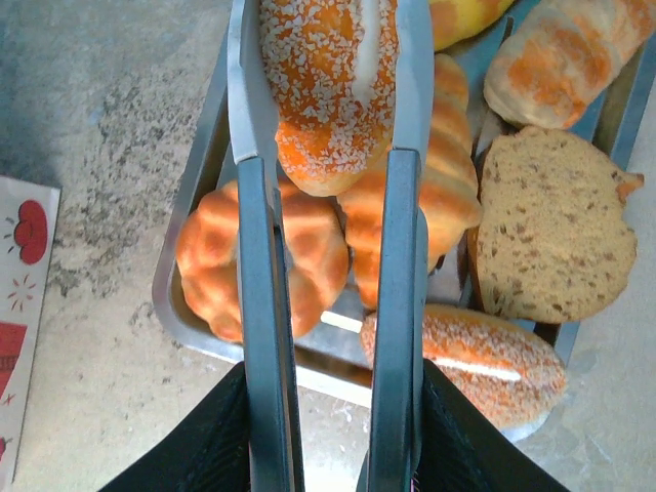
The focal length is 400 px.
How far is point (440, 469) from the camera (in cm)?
7.3
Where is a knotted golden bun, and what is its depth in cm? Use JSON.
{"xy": [210, 257], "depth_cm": 24.2}
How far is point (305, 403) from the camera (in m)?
0.261
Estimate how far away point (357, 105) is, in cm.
13.4
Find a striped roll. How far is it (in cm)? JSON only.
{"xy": [451, 185], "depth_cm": 20.6}
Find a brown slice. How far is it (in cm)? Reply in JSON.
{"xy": [548, 236], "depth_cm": 22.1}
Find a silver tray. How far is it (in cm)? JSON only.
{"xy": [176, 309], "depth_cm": 25.8}
